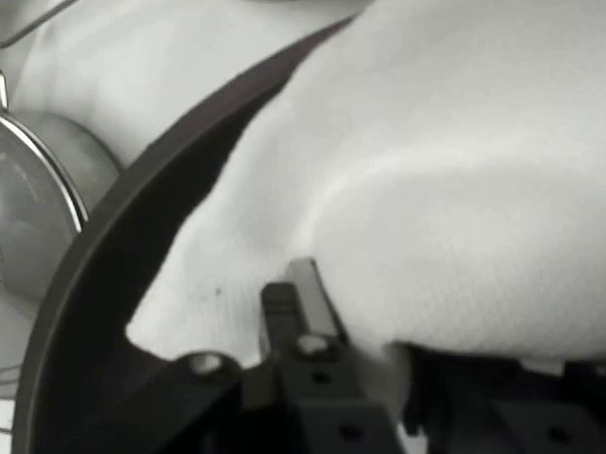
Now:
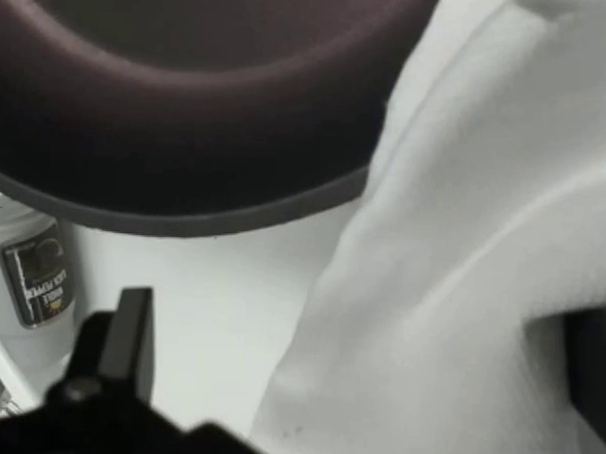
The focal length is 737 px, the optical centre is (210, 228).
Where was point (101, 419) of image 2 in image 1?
on the gripper
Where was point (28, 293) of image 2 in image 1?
out of view
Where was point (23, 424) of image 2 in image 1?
on the gripper
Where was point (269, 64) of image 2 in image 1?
out of view
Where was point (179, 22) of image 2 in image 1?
out of view
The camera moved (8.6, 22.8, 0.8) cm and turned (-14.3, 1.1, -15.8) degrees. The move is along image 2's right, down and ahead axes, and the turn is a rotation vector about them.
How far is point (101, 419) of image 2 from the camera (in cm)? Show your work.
In image 1: it moves with the camera, so can't triangulate
Depth: about 10.5 cm
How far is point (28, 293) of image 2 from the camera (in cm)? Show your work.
In image 1: out of view, so can't triangulate
Depth: about 29.7 cm
